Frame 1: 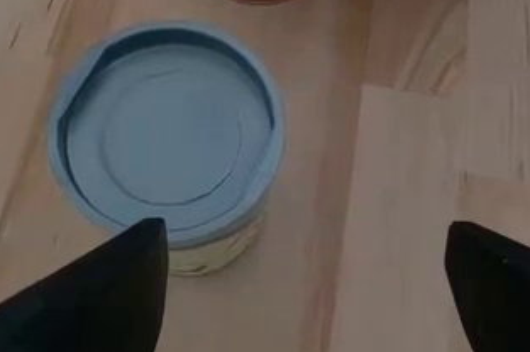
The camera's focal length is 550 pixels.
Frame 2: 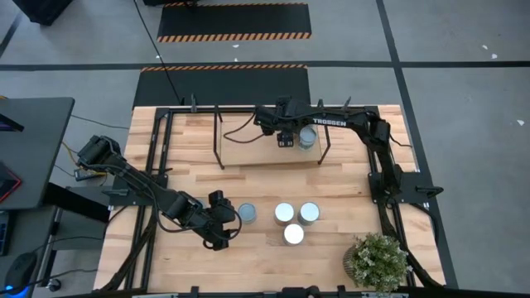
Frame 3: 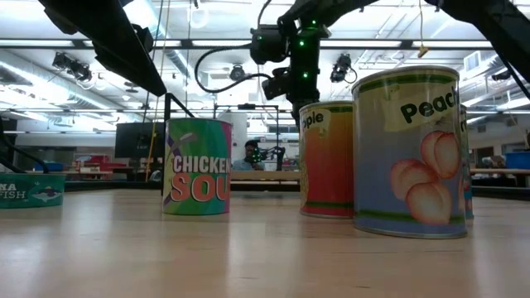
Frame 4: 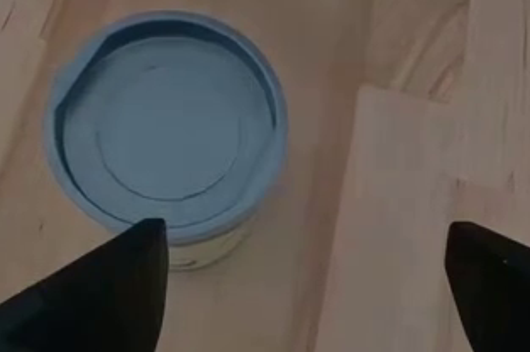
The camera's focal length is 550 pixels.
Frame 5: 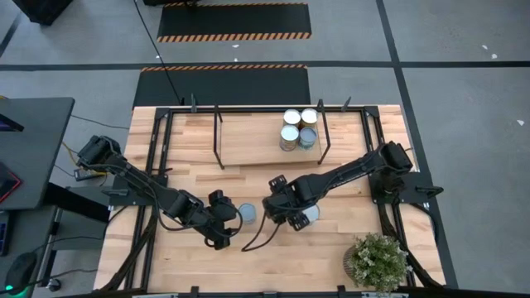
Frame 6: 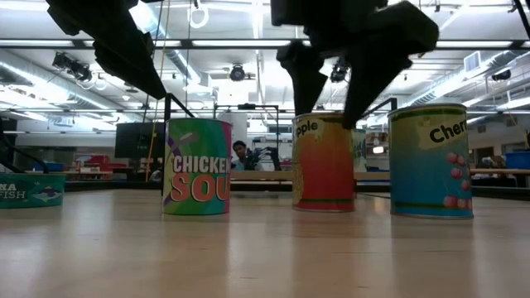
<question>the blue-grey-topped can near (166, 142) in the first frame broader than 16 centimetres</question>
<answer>no</answer>
